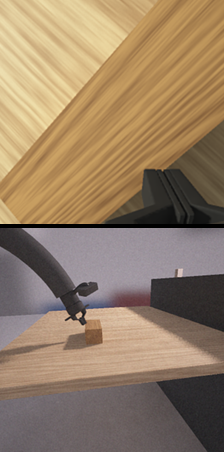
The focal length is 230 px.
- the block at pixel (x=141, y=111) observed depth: 11.0 cm.
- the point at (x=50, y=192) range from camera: 12.4 cm.
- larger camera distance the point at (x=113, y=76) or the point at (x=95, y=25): The point at (x=95, y=25).
